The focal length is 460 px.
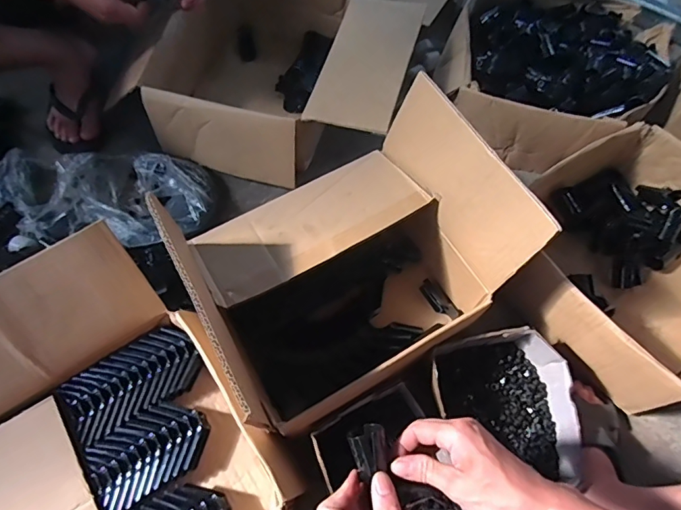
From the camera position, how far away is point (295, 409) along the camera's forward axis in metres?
0.617

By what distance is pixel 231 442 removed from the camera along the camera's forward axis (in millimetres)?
566

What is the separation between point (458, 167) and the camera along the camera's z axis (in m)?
0.556

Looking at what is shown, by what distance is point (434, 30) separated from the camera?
962 mm

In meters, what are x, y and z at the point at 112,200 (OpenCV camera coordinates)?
(-0.393, -0.094, 0.788)

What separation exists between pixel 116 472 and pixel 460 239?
49.8 centimetres

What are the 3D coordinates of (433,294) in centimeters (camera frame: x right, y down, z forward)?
(14.1, 6.0, 68.8)

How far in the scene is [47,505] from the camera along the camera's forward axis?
500mm

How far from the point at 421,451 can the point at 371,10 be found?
2.319ft

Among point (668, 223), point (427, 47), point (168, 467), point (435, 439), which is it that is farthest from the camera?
point (427, 47)

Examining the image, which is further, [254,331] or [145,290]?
[254,331]

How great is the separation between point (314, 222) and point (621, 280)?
0.487m

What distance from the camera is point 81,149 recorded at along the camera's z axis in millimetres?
828

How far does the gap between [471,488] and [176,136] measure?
69.7 centimetres

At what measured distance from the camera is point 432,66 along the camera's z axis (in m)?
0.890

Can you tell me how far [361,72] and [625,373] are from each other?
574mm

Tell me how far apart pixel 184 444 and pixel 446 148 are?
47.3 cm

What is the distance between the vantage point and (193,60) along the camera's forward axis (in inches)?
33.09

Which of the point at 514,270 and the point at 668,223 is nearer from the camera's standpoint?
the point at 514,270

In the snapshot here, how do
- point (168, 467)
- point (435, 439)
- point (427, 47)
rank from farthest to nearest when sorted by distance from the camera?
point (427, 47), point (168, 467), point (435, 439)

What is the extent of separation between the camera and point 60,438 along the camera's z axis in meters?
0.529

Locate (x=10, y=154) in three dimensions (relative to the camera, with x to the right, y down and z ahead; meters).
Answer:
(-0.573, -0.175, 0.792)
